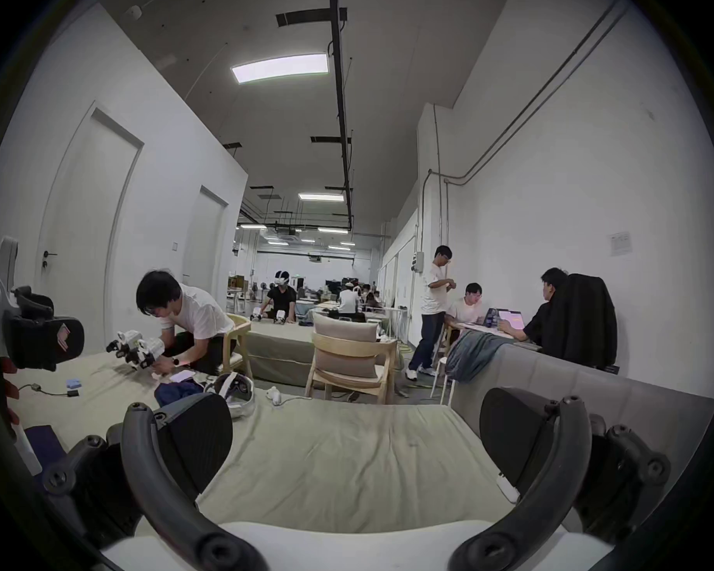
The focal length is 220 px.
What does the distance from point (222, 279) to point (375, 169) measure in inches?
232.48

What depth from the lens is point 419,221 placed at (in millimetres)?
4323

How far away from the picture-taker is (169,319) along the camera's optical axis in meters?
1.01

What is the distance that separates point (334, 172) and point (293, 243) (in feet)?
10.11

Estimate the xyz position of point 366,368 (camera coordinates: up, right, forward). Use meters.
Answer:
(-0.512, 0.062, 1.304)

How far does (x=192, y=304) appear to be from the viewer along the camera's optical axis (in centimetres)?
99.3

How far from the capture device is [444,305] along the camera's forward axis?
8.667ft

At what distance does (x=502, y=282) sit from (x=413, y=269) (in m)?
1.88

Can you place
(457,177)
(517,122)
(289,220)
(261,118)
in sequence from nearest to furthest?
1. (517,122)
2. (457,177)
3. (261,118)
4. (289,220)

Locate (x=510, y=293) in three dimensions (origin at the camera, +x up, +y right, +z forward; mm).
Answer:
(-96, 1807, 2208)

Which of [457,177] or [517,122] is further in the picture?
[457,177]

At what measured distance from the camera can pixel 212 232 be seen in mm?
2978

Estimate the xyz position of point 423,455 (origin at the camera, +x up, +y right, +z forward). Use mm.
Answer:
(-551, 215, 555)

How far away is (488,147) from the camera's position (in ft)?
8.43

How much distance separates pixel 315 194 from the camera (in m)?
5.48

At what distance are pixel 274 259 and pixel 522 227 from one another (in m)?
8.01

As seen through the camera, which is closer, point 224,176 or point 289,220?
point 224,176

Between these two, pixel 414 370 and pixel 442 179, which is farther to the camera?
pixel 442 179

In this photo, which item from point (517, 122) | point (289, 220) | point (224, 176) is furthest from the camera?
point (289, 220)

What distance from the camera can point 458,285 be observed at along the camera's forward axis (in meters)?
3.41

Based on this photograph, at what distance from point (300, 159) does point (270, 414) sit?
295.50 inches

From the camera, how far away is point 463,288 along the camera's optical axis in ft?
11.01

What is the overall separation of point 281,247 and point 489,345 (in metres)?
8.45
